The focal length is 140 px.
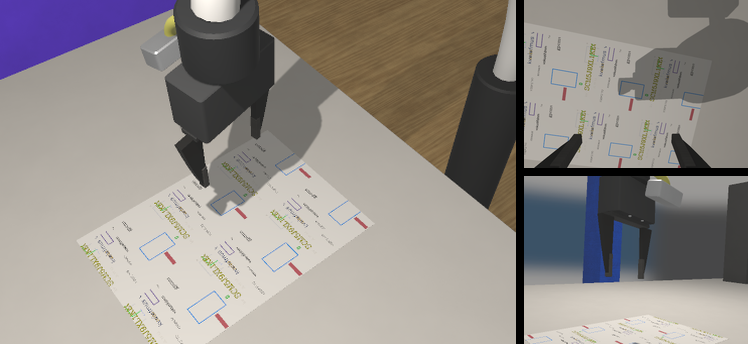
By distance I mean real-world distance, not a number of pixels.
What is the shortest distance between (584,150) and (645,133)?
10.3cm

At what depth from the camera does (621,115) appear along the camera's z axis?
0.229 meters

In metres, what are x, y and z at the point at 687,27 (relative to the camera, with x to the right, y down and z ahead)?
(0.080, -0.088, 0.219)

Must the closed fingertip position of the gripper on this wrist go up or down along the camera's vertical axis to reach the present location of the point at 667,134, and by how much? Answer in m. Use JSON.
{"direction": "down", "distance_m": 0.038}

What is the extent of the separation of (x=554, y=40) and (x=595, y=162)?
0.204m

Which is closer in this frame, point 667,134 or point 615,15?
point 615,15

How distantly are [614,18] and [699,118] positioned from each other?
212 millimetres

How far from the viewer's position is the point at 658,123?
236 mm

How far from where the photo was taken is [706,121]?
0.795 feet

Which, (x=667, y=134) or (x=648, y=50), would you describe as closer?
(x=648, y=50)

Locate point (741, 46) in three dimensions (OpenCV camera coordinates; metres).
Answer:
(0.172, -0.061, 0.230)

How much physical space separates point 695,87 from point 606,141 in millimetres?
172

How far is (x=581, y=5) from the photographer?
0.669 feet

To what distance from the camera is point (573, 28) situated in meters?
0.207

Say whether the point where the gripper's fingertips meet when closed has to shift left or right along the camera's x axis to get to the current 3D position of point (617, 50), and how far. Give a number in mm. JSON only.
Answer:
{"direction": "left", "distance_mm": 20}

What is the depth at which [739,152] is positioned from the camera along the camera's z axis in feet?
0.837

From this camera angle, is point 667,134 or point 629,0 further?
point 667,134

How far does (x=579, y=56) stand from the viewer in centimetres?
21.2

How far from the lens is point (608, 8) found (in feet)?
0.679

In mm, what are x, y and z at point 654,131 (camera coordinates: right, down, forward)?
(32, 80, 237)

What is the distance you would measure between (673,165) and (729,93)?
0.157m

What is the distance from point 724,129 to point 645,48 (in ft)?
0.645

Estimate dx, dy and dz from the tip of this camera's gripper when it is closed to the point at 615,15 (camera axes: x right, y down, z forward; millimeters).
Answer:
(-23, -148, 86)

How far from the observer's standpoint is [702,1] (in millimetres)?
216

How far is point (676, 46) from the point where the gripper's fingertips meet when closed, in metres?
0.162
